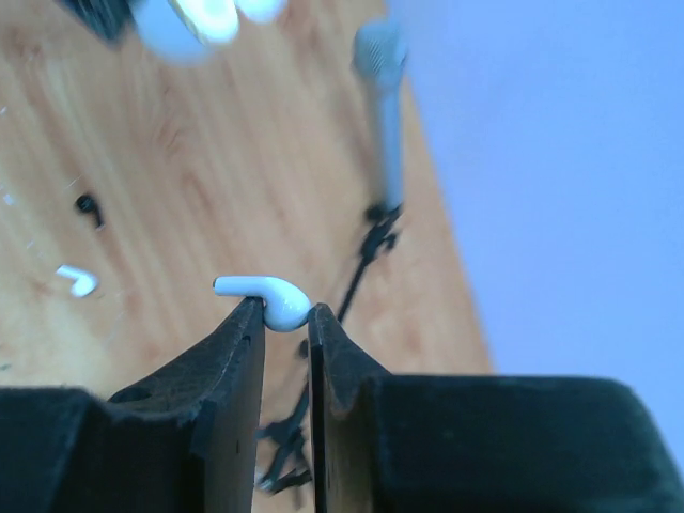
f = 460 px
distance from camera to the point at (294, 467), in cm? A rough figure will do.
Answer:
45
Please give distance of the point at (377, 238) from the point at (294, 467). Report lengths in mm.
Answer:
260
